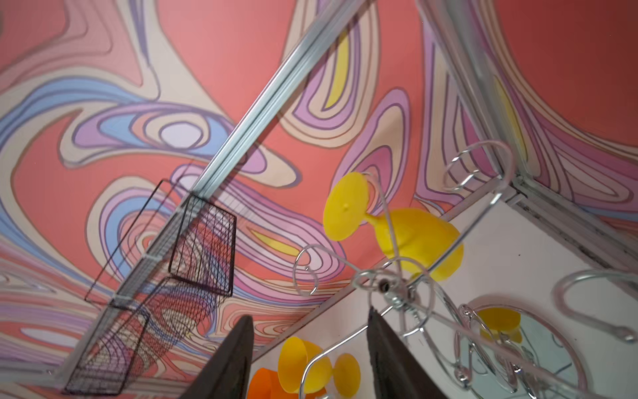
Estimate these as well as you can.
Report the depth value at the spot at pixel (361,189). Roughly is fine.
About 25 centimetres from the camera.
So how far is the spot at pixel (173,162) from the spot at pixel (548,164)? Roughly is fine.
I'd say 64 centimetres.
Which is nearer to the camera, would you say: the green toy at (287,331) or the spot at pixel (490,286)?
The camera can't see the green toy from here.
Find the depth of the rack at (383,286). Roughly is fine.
About 17 centimetres from the camera.
